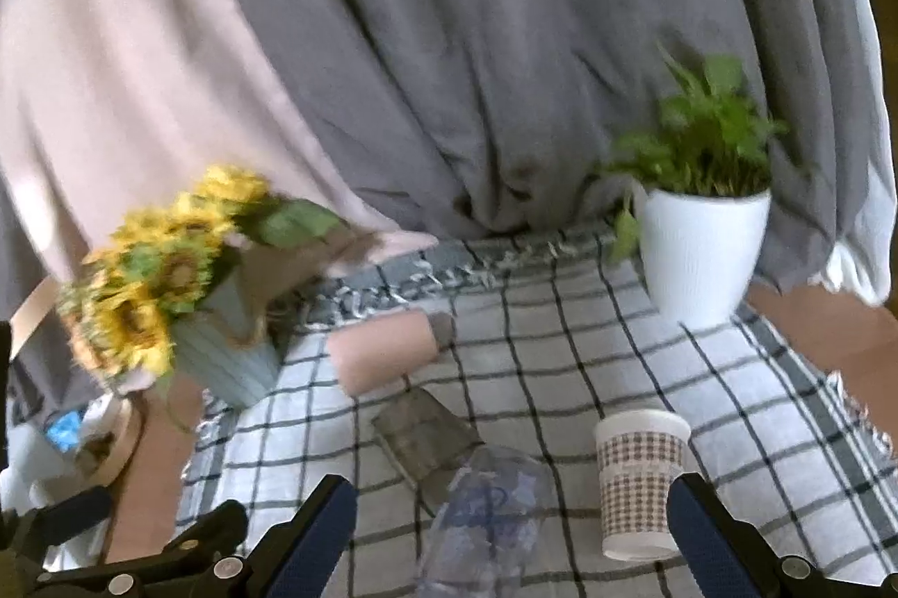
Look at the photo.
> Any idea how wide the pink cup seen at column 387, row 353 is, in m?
Something like 0.074 metres.
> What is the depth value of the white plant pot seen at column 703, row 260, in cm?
Roughly 36.0 centimetres.
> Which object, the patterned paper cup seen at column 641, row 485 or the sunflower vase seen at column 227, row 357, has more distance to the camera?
The sunflower vase sits farther back.
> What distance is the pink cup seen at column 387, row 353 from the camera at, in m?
The pink cup seen at column 387, row 353 sits about 0.430 metres away.
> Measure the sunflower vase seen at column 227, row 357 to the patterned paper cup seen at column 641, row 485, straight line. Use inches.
I'd say 17.2 inches.
